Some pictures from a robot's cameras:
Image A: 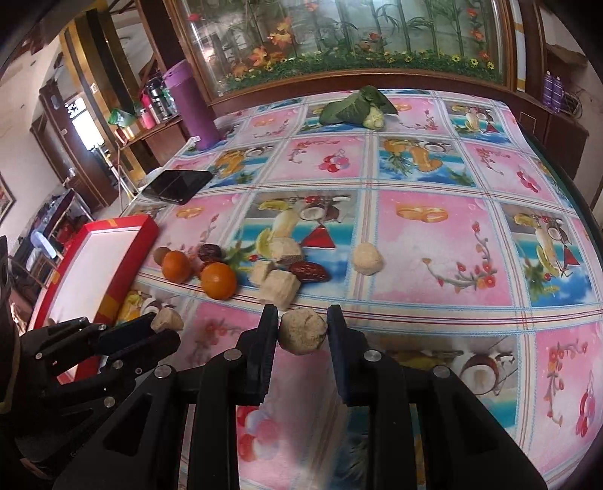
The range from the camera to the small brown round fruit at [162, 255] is 8.6 inches.
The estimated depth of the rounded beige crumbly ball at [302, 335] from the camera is 4.2 inches.
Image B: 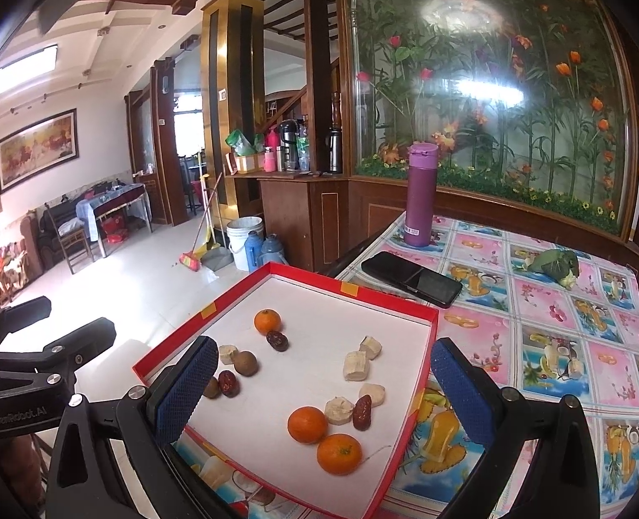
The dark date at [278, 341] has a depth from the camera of 10.3 inches.
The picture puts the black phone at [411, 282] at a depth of 15.1 inches.
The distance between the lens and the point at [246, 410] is 7.9 inches.
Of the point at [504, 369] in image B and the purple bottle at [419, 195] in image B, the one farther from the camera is the purple bottle at [419, 195] in image B.
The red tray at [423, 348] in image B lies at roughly 10.6 inches from the camera.
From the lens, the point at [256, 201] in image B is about 83.8 inches away.
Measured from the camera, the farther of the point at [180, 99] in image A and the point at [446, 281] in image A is the point at [180, 99] in image A.
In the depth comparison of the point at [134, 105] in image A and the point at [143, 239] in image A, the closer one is the point at [143, 239] in image A.
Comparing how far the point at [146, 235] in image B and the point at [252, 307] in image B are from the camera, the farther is the point at [146, 235] in image B.
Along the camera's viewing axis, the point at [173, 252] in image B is 94.4 inches out.
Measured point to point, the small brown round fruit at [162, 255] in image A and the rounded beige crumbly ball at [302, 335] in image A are 7.5 inches apart.
